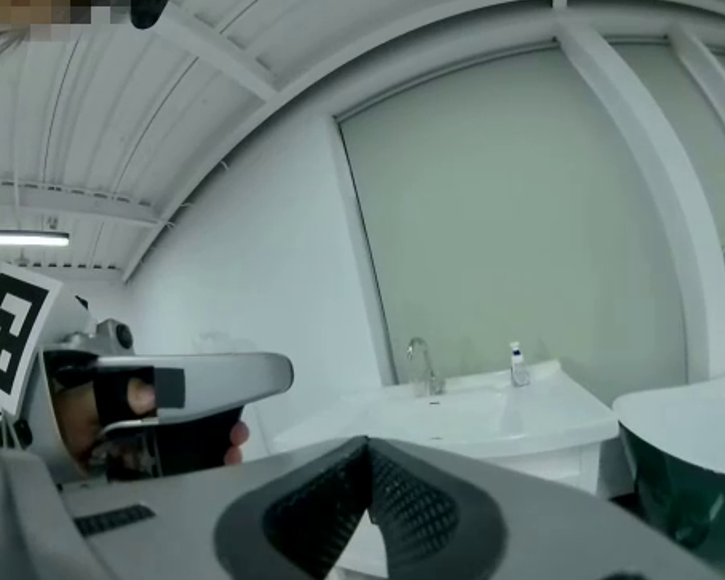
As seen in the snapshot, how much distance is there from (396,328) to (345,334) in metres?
0.259

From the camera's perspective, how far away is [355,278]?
114.7cm

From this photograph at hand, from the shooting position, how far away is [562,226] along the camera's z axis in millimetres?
867

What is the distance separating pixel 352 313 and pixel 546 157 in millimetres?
1213

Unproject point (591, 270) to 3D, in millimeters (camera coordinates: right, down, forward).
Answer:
(985, -116, 795)

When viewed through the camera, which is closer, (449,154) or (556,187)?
(556,187)

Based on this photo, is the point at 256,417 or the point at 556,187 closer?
the point at 556,187

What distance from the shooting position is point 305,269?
1281 mm

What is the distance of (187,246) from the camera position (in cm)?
194.9

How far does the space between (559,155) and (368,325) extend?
1.237 metres

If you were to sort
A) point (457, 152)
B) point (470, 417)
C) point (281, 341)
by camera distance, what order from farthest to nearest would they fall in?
point (281, 341), point (457, 152), point (470, 417)

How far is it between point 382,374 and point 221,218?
5.370 ft

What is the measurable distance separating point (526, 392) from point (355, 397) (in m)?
0.738

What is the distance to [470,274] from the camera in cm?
104.6

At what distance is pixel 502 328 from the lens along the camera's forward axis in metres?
0.959

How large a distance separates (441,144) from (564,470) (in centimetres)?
142.3

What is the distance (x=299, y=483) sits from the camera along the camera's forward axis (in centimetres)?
6.4

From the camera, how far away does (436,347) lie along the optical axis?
3.565 feet

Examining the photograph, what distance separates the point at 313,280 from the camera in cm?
125.4

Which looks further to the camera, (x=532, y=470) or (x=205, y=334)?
(x=205, y=334)

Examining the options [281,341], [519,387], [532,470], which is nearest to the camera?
[532,470]

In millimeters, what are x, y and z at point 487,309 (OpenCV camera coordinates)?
(563, 76, 996)

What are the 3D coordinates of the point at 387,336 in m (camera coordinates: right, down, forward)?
(0.124, 0.234, 1.193)
